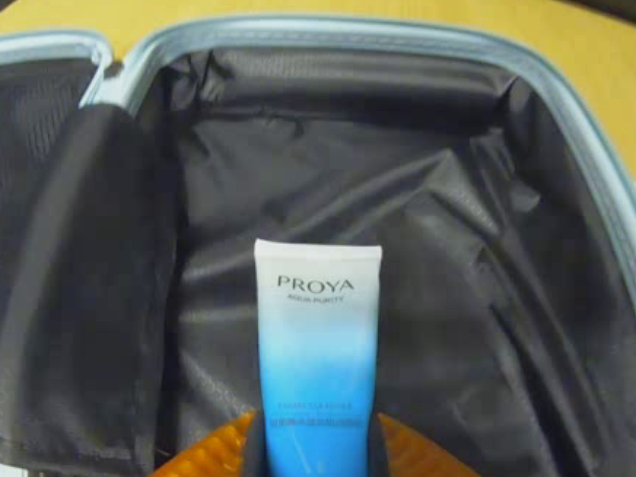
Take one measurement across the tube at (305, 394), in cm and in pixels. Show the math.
Real size ~ 3.2 cm
Edge pixels: (262, 393), (373, 398)
Size in pixels = sqrt((373 - 262)**2 + (398 - 393)**2) = 111 px
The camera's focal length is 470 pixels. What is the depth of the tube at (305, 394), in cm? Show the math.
Depth = focal length * real size / size in pixels = 470 * 3.2 / 111 = 13.5 cm
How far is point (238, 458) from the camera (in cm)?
10.8
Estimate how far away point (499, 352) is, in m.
0.192
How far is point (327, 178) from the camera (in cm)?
23.7
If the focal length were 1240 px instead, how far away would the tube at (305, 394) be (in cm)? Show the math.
Depth = focal length * real size / size in pixels = 1240 * 3.2 / 111 = 35.7 cm
